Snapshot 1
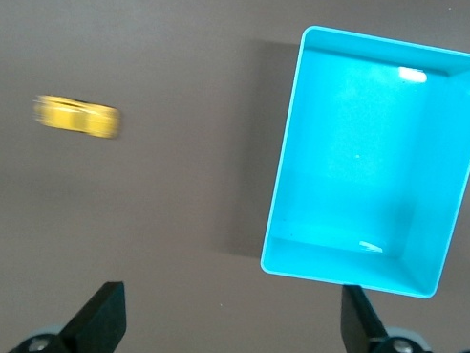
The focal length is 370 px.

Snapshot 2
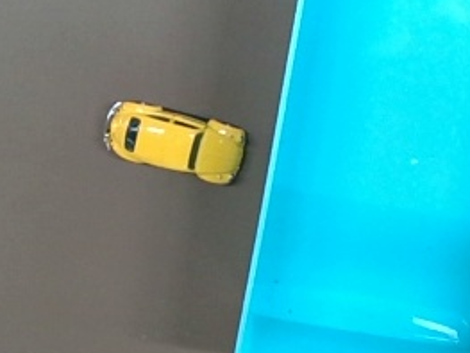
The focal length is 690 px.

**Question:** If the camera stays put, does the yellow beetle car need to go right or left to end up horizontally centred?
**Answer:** right

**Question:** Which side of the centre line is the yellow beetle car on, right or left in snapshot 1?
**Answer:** left

